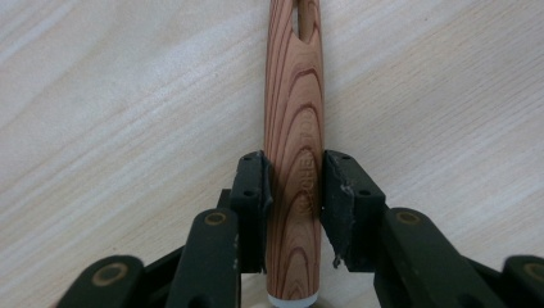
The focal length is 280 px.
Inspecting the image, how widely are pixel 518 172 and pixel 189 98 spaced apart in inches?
6.23

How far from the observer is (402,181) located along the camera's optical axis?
0.134 metres

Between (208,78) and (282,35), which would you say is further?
(208,78)

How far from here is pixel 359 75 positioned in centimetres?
12.4

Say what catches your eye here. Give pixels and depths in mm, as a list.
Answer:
- striped wooden handle (291, 96): 90 mm

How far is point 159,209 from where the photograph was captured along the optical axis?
132 millimetres

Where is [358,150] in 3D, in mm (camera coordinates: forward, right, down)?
(132, 42, -1)

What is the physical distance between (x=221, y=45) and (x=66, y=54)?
67 mm

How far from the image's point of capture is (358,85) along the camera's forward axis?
0.410ft

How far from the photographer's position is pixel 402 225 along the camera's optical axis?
0.217 feet

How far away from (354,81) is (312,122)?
46mm

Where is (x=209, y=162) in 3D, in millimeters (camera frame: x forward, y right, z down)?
(130, -28, 4)

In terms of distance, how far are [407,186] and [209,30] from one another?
0.116 m

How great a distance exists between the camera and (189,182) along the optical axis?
0.131 meters

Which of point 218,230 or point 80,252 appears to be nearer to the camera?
point 218,230

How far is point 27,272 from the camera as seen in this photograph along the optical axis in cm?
13.5

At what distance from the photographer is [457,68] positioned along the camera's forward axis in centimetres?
12.4

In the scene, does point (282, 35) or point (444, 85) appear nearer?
point (282, 35)
